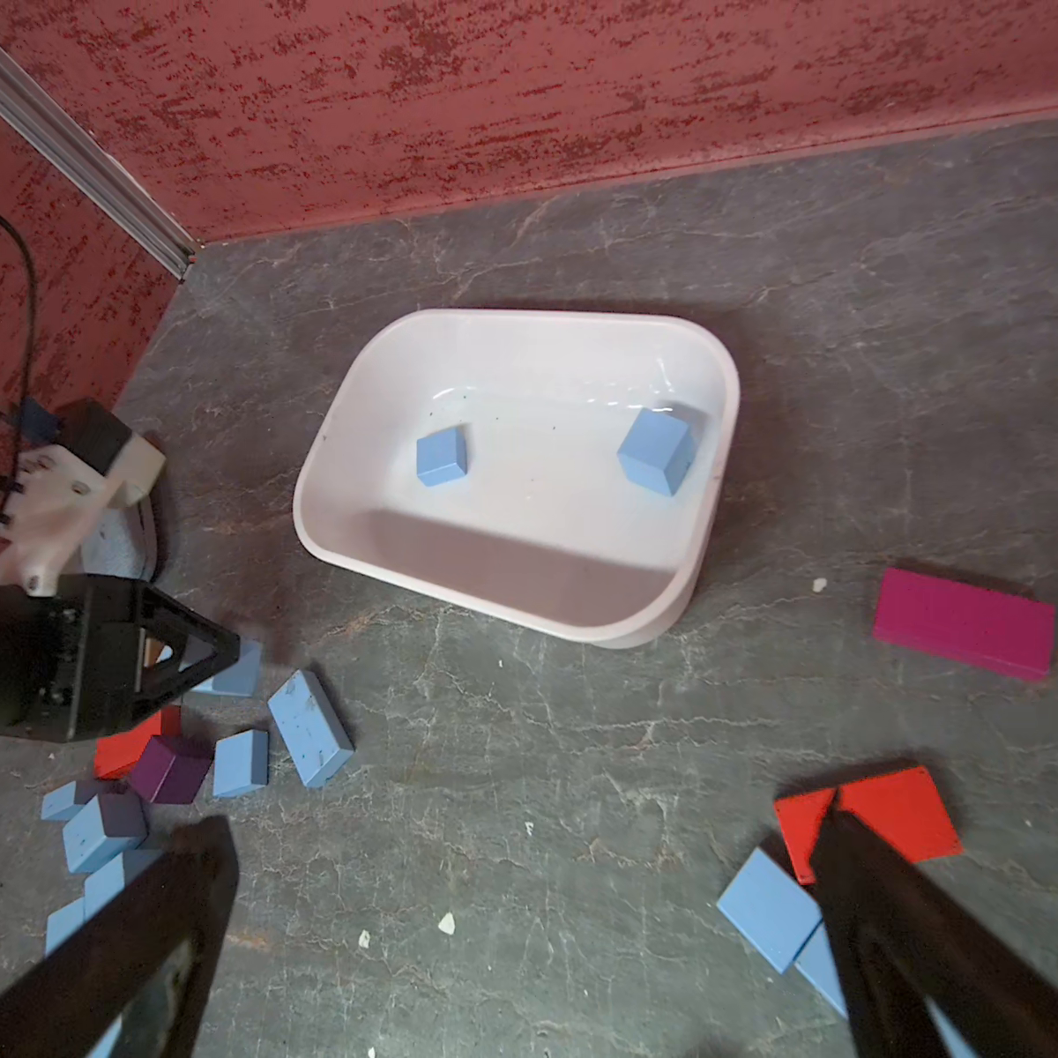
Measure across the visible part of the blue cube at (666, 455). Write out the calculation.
Physical size ≈ 3.7 cm
Edges: (627, 436), (689, 467)
Size in pixels = √((689 − 627)² + (467 − 436)²) = 69 px
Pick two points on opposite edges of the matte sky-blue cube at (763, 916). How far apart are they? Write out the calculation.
Physical size ≈ 2.9 cm
Edges: (743, 935), (798, 883)
Size in pixels = √((798 − 743)² + (935 − 883)²) = 76 px
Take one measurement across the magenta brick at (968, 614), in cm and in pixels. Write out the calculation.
Physical size ≈ 3.1 cm
Edges: (957, 660), (975, 587)
Size in pixels = √((975 − 957)² + (660 − 587)²) = 75 px
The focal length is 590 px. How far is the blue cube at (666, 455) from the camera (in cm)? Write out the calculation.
Depth = focal length × physical size / size in pixels = 590 × 3.7 / 69 = 31.6 cm
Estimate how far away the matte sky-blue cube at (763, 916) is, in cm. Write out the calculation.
Depth = focal length × physical size / size in pixels = 590 × 2.9 / 76 = 22.5 cm
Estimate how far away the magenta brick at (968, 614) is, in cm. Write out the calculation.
Depth = focal length × physical size / size in pixels = 590 × 3.1 / 75 = 24.4 cm
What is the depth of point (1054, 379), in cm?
28.6
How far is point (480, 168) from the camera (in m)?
0.512
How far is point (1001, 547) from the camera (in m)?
0.268
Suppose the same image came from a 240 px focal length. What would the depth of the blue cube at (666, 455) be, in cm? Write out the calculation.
Depth = focal length × physical size / size in pixels = 240 × 3.7 / 69 = 12.9 cm
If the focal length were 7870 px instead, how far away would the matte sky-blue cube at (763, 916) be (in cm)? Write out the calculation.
Depth = focal length × physical size / size in pixels = 7870 × 2.9 / 76 = 300.3 cm
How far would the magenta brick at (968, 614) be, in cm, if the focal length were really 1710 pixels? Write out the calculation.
Depth = focal length × physical size / size in pixels = 1710 × 3.1 / 75 = 70.7 cm
